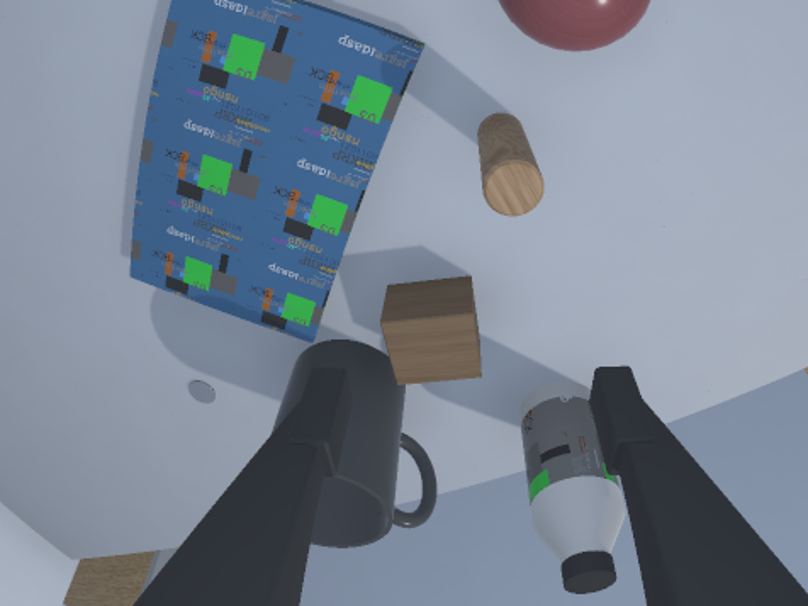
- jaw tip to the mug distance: 0.197 m
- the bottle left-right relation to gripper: Right
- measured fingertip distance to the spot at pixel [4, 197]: 0.374 m
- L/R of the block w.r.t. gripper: Left
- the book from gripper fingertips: 0.207 m
